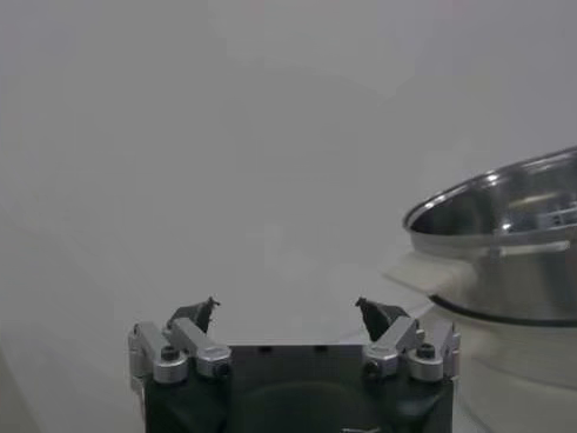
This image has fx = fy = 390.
[request] quick q: the point at (461, 28) under 10 inches from the cam?
1. No
2. Yes
[reply] 1
[request] How far does the point at (242, 284) lie from the point of view of this shot?
1. 25 inches
2. 18 inches
3. 36 inches
4. 13 inches
[reply] 1
[request] which of the point at (106, 27) and the point at (559, 81) does the camera see from farther away
1. the point at (559, 81)
2. the point at (106, 27)
[reply] 1
[request] What's the camera's distance to the point at (79, 397)?
1. 13 inches
2. 7 inches
3. 25 inches
4. 46 inches
[reply] 3
[request] What depth would a depth sensor at the camera report for the point at (360, 180)?
1. 26 inches
2. 50 inches
[reply] 1
